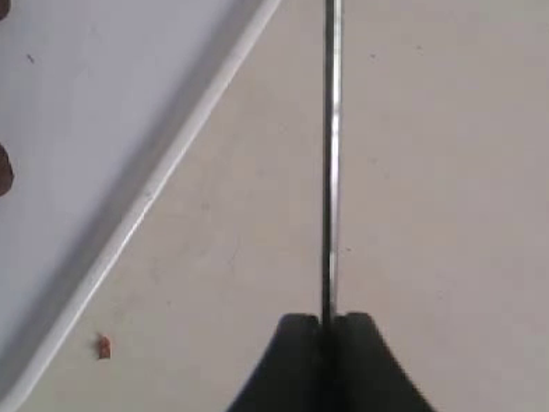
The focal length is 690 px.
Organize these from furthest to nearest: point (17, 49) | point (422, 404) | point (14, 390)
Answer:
point (17, 49) > point (14, 390) > point (422, 404)

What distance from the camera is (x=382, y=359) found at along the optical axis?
98mm

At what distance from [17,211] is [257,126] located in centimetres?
10.3

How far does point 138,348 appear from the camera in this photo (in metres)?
0.28

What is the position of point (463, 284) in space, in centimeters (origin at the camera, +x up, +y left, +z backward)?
(-3.2, -7.8, -28.1)

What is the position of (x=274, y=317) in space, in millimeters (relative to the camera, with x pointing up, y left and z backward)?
(-45, 0, -280)

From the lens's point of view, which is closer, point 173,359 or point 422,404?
point 422,404

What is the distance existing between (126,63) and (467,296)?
0.569ft

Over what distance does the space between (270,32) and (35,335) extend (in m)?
0.16

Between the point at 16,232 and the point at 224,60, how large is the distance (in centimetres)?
10.9

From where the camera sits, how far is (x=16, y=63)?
0.972 feet

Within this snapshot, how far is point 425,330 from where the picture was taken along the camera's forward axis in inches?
10.96

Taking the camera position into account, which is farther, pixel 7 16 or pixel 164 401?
pixel 7 16

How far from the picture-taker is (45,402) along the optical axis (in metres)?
0.28

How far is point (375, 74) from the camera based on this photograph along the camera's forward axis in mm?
296

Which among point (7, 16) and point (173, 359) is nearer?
point (173, 359)

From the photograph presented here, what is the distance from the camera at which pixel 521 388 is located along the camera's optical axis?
0.27 m

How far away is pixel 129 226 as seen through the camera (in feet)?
0.91

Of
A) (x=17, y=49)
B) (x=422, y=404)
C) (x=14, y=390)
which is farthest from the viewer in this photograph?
(x=17, y=49)

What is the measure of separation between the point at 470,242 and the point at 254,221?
9.0 centimetres

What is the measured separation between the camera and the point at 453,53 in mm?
297

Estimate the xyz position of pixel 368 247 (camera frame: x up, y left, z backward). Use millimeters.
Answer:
(-17, -39, -284)

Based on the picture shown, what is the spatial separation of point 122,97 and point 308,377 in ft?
0.73
